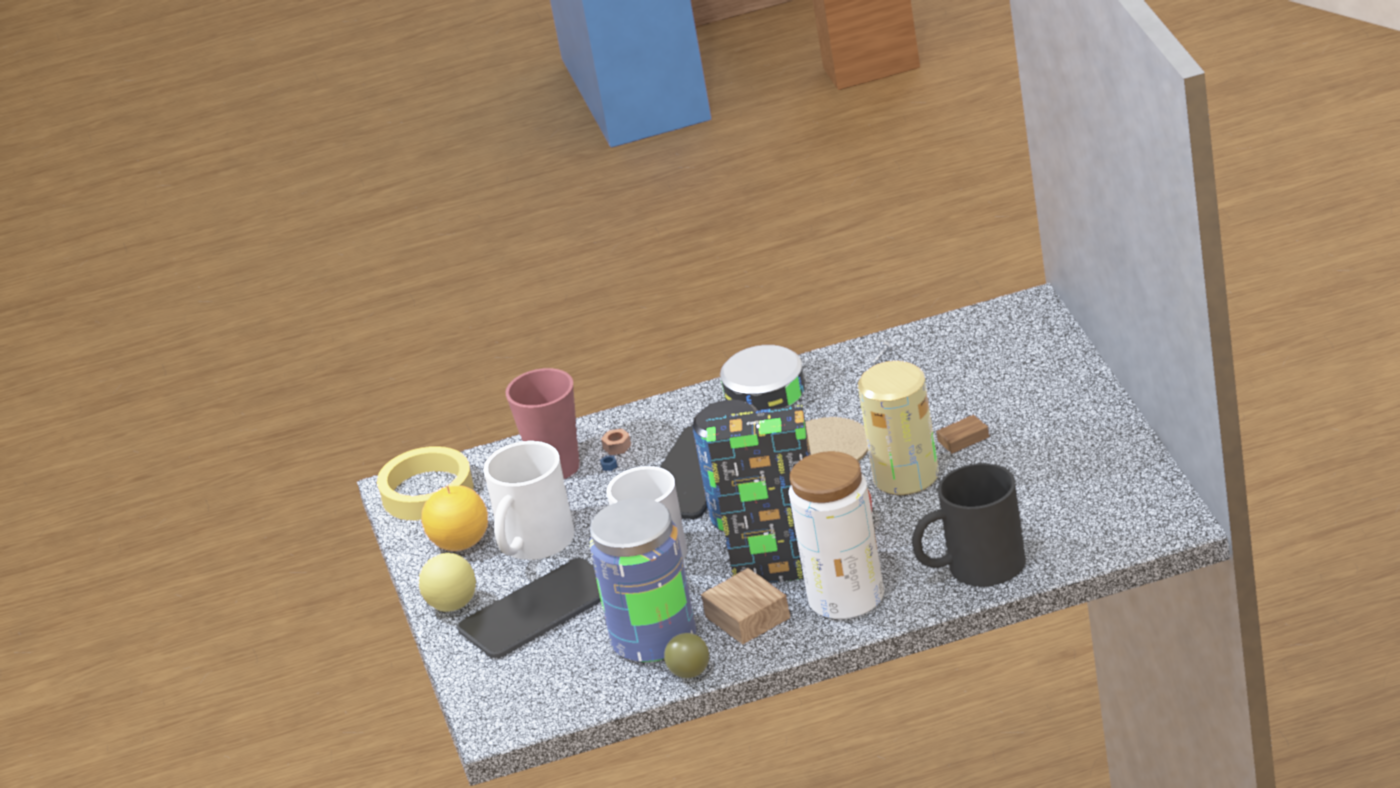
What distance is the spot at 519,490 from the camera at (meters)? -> 4.02 m
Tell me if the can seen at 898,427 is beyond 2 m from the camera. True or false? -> true
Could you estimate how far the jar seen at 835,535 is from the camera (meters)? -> 3.84 m
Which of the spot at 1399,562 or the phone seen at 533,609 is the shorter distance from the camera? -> the phone seen at 533,609
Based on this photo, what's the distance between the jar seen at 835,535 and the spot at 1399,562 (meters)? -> 1.55 m
